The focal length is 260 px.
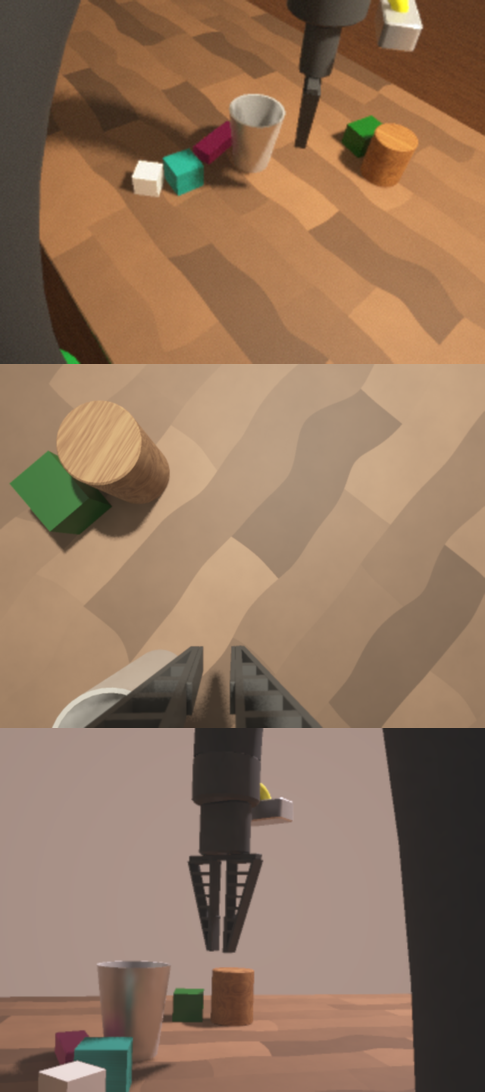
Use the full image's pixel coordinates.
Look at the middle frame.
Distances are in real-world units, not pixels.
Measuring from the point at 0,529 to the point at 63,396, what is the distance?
0.144m

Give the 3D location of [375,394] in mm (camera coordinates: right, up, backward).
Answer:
(130, 148, -257)

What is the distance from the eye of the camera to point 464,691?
0.819 feet

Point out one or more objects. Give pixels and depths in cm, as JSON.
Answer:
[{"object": "block", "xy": [59, 496], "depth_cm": 21.6}, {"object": "cylinder", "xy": [111, 453], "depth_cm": 18.2}]

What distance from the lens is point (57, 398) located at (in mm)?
258

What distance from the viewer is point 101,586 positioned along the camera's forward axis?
25.3cm

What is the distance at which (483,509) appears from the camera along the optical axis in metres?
0.254

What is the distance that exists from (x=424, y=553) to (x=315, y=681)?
0.527ft

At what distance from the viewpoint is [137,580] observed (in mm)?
253

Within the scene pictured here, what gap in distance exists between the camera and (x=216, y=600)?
253mm

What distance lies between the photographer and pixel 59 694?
251 mm

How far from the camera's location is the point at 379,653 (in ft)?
0.823

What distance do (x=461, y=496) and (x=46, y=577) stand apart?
40.8 centimetres

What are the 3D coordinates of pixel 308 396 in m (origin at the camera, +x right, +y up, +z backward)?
(0.064, 0.146, -0.257)

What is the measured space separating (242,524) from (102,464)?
4.94 inches
